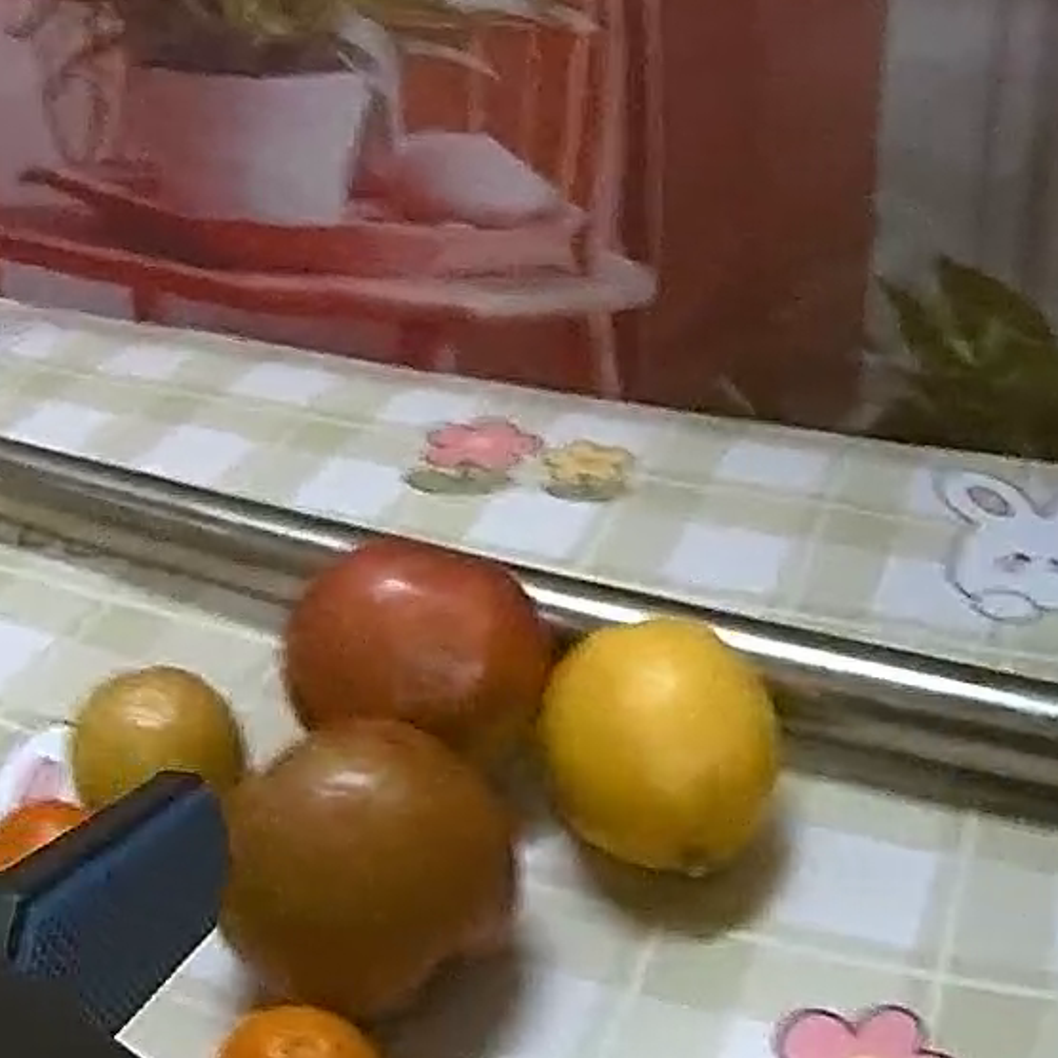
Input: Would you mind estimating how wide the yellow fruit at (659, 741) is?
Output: 0.058 m
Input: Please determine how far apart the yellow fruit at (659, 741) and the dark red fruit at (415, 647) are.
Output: 0.064 m
